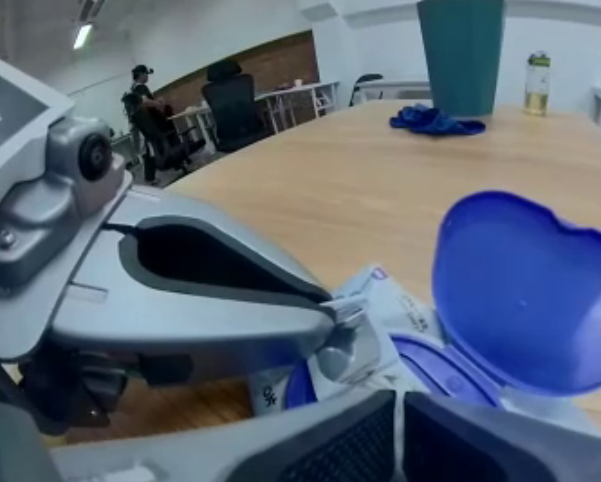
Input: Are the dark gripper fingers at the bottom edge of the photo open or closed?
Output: Closed or nearly closed
Input: How much distance lies between the surface at (268,134) and the blue heart-shaped lid at (553,287), point to point? Answer in a sentence.
Output: distance from the surface at (268,134) to the blue heart-shaped lid at (553,287) is roughly 308.9 centimetres
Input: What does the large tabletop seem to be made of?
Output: Light wood or wood laminate
Input: what is distance of the blue heart-shaped lid at (553,287) to the camera
Answer in a sentence.
Output: Along the camera's viewing axis, the blue heart-shaped lid at (553,287) is 7.4 centimetres out.
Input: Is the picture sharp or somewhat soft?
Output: Somewhat soft and slightly blurry
